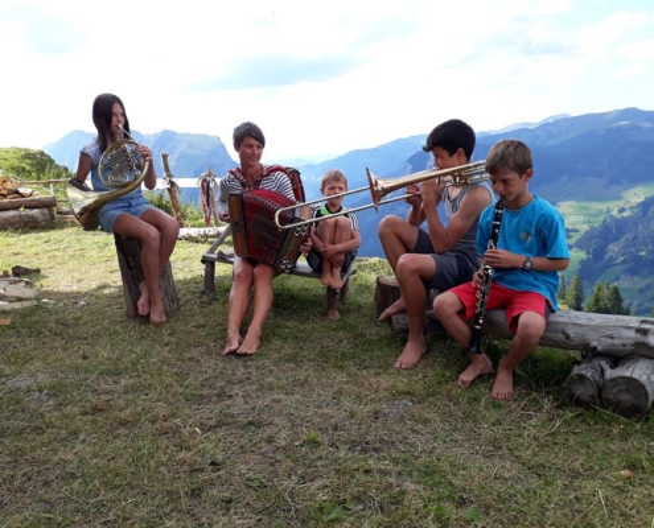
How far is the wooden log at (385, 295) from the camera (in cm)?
435.2
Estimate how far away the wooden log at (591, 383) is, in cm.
292.0
